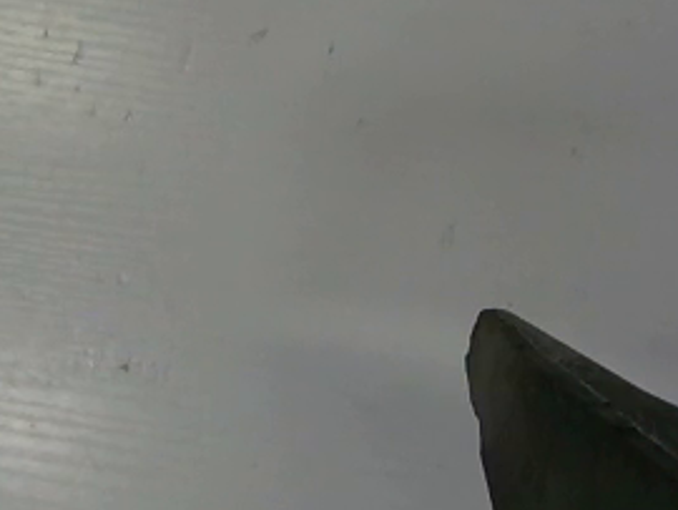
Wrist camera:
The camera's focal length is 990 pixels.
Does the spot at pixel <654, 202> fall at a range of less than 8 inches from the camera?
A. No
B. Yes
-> A
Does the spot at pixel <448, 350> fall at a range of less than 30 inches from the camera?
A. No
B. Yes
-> B
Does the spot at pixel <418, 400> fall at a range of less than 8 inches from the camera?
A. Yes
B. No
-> B
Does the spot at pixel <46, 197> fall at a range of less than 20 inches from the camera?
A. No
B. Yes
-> B
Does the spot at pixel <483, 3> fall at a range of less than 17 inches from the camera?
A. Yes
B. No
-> A
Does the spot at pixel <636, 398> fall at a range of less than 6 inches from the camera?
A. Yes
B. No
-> A
